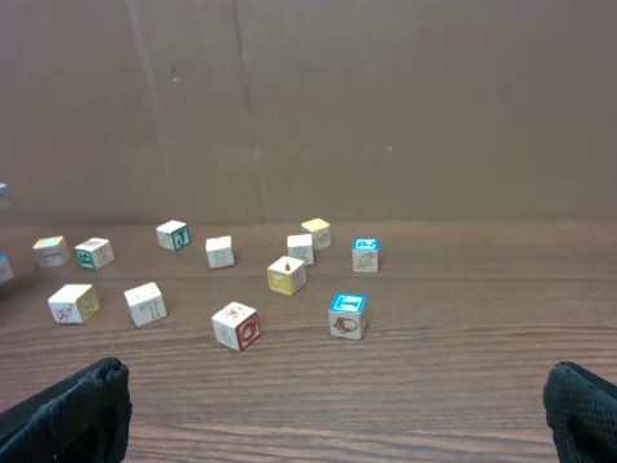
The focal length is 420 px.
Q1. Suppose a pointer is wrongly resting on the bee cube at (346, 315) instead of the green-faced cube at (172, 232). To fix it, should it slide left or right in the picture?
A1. left

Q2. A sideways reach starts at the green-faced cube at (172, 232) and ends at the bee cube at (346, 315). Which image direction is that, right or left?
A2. right

